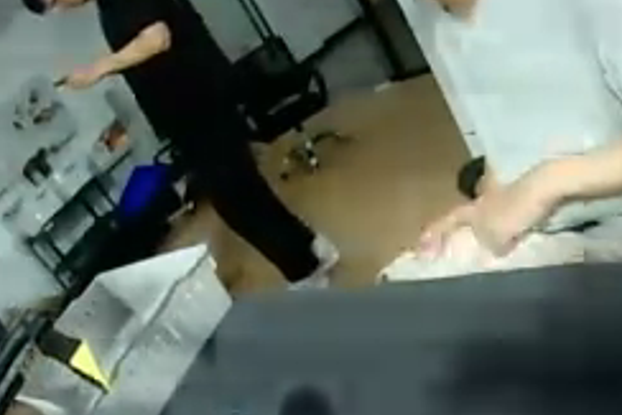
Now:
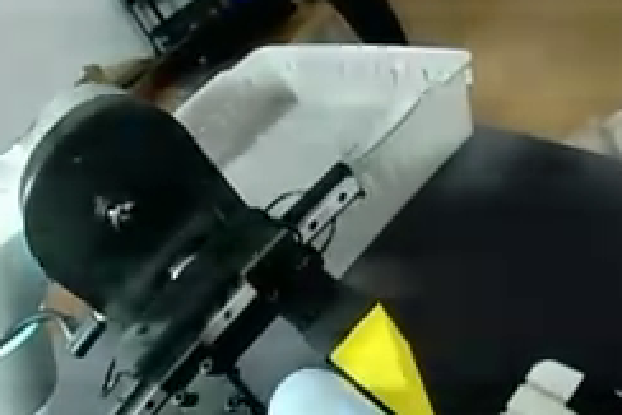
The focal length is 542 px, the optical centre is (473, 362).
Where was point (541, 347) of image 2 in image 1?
out of view
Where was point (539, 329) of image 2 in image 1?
out of view
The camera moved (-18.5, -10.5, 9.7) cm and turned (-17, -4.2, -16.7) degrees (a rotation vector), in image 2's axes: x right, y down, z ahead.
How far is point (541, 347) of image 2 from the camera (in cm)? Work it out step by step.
Same point in image 1: out of view, so can't triangulate
Depth ≈ 32.6 cm
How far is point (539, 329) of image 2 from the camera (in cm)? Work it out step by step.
Same point in image 1: out of view, so can't triangulate
Depth ≈ 33.4 cm
